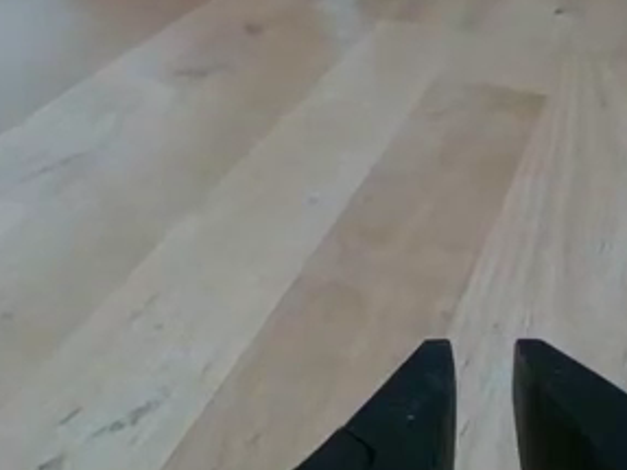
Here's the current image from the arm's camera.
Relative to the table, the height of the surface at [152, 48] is 0 centimetres.
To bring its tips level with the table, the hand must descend 6 centimetres.
